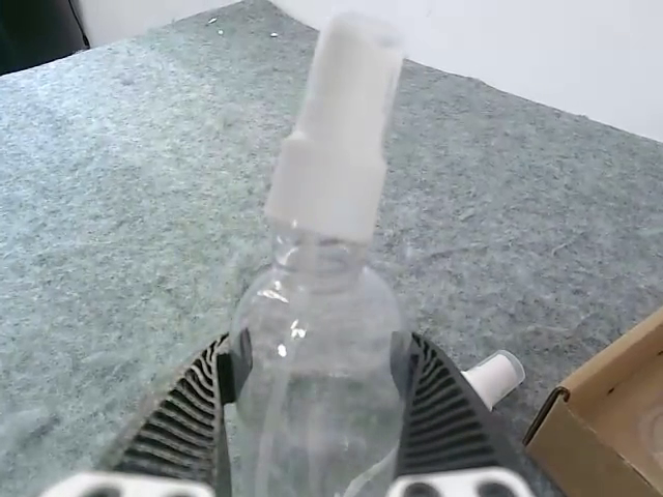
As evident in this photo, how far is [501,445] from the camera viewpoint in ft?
0.282

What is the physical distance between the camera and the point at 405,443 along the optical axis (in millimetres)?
93

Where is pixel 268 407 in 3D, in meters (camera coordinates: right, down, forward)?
(-0.018, 0.040, 0.119)

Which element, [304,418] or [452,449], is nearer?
[452,449]

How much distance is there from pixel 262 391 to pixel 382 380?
31 mm

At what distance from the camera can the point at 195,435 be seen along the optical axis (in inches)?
3.64

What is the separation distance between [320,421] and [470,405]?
43mm

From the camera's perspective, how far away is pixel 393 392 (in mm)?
123

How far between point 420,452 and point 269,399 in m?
0.044

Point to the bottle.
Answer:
[312, 330]

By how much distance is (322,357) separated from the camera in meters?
0.118

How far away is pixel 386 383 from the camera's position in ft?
0.402

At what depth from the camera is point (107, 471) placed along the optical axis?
0.078 meters

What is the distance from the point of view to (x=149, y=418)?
90mm

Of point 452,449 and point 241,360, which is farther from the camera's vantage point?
point 241,360

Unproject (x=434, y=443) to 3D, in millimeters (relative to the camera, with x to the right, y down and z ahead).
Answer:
(18, 37, 90)

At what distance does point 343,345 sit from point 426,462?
0.128 feet
